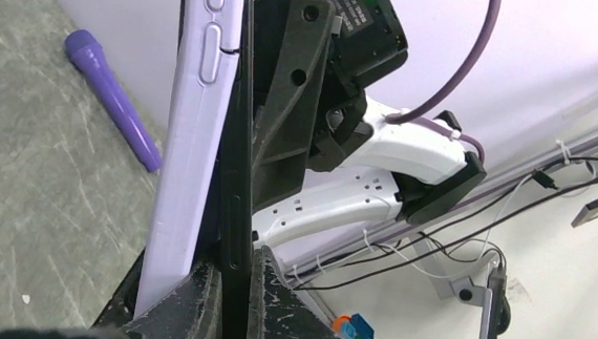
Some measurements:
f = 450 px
How much distance separates the camera from point column 334, row 165?
[1] 74.6 cm
[2] 140.7 cm
[3] 39.6 cm
[4] 265.2 cm
Answer: [3]
Who is nearer to the camera, point column 509, row 135 or point column 41, row 277?
[1] point column 509, row 135
[2] point column 41, row 277
Answer: [2]
How far is point column 35, row 105 from me, looking through this camera?
[1] 93.1 cm
[2] 55.7 cm
Answer: [2]
What's the range from the camera to point column 386, row 156?
[1] 94.8 cm
[2] 46.6 cm
Answer: [2]
Check whether the distance from the camera to point column 341, row 273 is below 60 cm.
[1] Yes
[2] No
Answer: [2]
Say the depth of point column 87, row 11.
[1] 75.3 cm
[2] 37.7 cm
[3] 53.2 cm
Answer: [1]
